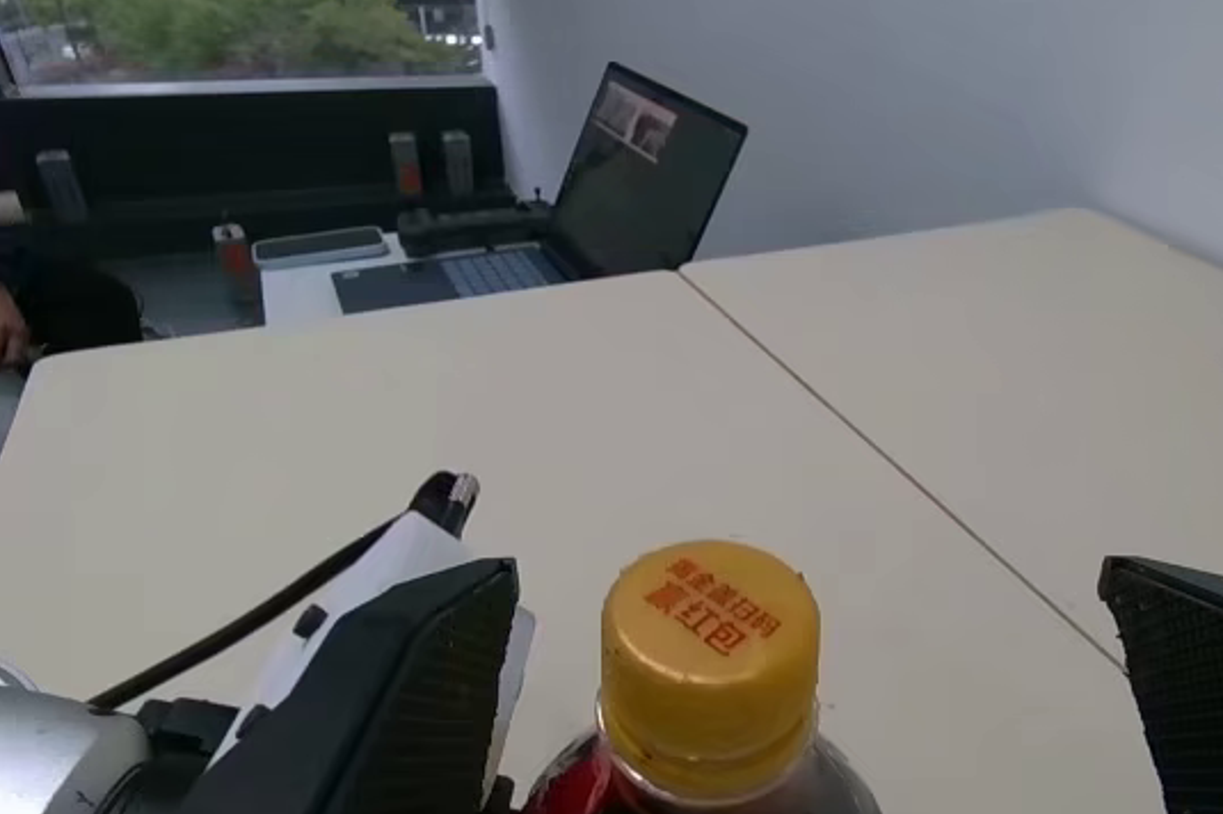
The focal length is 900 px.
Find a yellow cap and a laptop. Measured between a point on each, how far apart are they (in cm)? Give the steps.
Yellow cap: at (712, 625), depth ~ 10.0 cm
Laptop: at (654, 156), depth ~ 90.1 cm
Offset across the image ~ 36.6 cm
Depth offset = 90.1 - 10.0 = 80.1 cm
Distance = sqrt(offset across the image**2 + depth offset**2) = sqrt(36.6**2 + 80.1**2) = 88.1 cm
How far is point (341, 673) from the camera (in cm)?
7.0
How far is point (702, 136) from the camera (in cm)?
85.3
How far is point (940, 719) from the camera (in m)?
0.301
